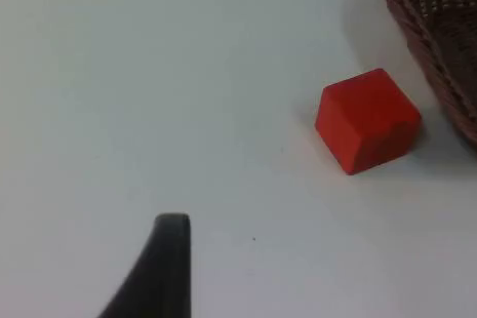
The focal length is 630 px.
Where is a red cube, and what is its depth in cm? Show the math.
Position in the image: (368, 120)
Edges: (321, 137), (412, 102)
Apparent size = sqrt((412 - 321)**2 + (137 - 102)**2) = 97 px
Physical size ~ 7.0 cm
Distance from the camera = focal length * physical size / apparent size = 630 * 7.0 / 97 = 45.5 cm
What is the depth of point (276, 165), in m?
0.465
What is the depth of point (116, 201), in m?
0.449
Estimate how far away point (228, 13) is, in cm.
57.1
